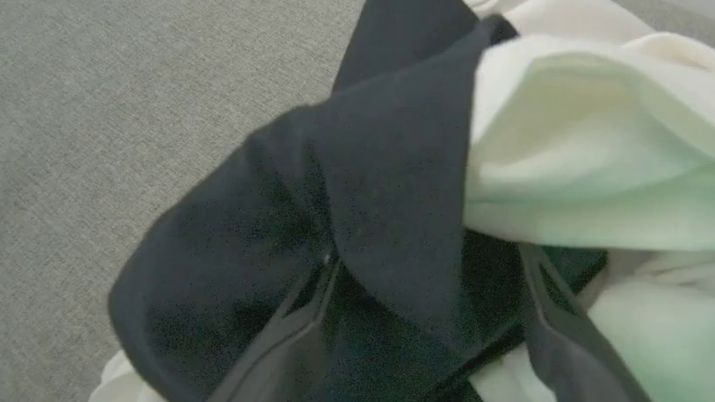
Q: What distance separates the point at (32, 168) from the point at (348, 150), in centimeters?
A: roughly 18.5 cm
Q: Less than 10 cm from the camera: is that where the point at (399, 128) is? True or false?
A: true
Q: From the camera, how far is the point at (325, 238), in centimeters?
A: roughly 9.7 cm
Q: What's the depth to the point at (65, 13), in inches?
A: roughly 10.4 in
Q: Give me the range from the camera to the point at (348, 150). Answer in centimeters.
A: roughly 8.6 cm
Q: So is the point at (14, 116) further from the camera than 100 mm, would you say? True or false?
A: true
